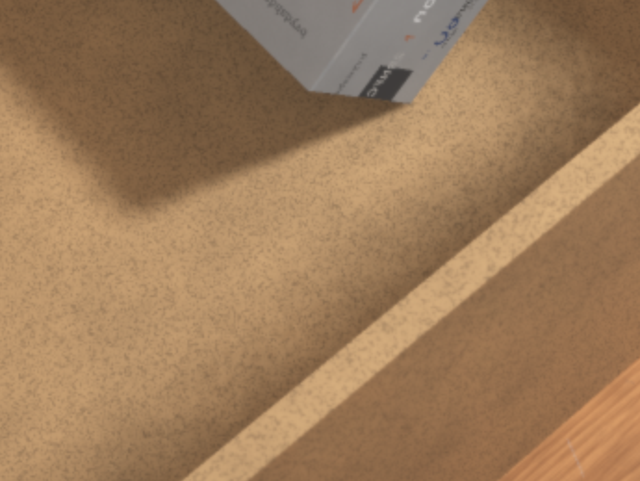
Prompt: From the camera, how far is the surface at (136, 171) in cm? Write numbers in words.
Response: sixty-four centimetres

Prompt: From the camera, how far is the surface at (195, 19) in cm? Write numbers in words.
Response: sixty-seven centimetres

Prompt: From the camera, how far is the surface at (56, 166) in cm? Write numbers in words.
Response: sixty-four centimetres

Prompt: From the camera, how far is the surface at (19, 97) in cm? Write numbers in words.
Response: sixty-six centimetres

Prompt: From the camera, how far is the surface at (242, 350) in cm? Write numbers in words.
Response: sixty centimetres

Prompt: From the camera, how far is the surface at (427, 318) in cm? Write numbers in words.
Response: forty-two centimetres

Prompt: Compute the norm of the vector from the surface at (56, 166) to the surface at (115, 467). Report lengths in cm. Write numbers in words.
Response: twelve centimetres

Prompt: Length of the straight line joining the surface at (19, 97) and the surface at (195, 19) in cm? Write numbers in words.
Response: eight centimetres

